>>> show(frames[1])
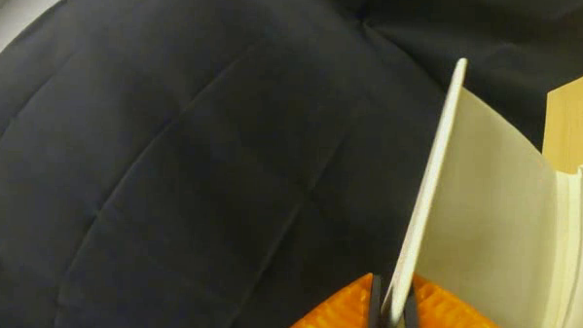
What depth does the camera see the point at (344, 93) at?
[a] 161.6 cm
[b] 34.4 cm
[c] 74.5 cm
c

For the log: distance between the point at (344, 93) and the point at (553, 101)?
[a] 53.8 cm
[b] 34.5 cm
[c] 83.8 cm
a

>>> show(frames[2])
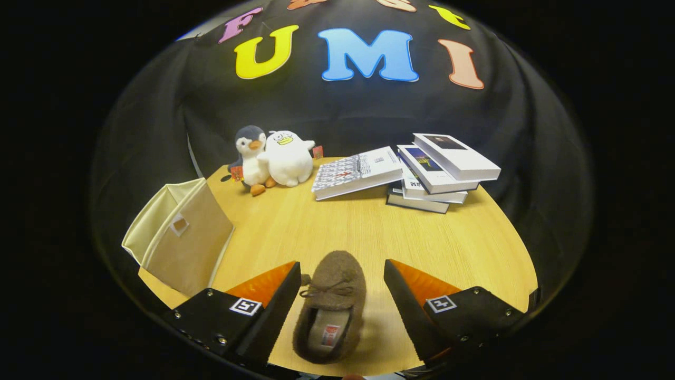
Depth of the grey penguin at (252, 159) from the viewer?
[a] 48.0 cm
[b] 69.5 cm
a

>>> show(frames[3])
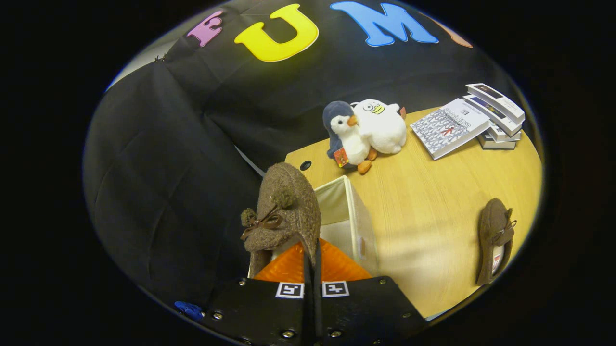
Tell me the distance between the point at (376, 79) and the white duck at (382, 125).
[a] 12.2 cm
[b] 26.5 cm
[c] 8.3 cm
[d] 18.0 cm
b

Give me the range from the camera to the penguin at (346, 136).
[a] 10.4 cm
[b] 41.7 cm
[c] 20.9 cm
b

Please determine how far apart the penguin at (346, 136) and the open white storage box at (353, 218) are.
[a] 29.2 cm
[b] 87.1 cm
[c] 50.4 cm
a

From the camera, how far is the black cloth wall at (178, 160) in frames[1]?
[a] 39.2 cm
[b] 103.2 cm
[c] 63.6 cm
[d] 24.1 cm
c

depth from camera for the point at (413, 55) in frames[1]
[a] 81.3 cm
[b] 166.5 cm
a

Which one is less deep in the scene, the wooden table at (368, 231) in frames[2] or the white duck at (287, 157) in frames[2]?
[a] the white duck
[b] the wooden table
b

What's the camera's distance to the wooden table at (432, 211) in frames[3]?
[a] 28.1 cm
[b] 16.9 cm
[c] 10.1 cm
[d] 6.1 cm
a

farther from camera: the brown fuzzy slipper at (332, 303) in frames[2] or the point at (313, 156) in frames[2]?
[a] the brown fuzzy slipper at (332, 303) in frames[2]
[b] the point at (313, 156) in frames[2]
b

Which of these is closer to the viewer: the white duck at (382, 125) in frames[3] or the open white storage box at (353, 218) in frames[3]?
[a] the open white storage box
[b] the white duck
a

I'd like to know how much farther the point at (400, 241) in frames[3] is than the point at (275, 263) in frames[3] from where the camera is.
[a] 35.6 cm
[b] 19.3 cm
b

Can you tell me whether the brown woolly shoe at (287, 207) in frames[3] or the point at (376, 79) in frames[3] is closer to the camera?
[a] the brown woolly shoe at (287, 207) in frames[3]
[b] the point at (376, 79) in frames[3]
a

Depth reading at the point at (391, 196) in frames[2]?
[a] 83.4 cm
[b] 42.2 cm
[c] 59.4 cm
b

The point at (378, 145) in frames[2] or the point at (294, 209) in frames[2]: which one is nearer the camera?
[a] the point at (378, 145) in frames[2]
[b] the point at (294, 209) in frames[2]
b

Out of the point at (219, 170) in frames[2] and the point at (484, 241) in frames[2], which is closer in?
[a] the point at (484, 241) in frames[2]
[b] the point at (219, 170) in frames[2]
a

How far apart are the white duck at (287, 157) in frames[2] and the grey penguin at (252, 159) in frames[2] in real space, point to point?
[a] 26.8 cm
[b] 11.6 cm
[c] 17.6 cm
b

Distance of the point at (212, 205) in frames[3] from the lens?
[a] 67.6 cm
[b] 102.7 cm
a

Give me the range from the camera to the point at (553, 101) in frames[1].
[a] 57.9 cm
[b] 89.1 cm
a

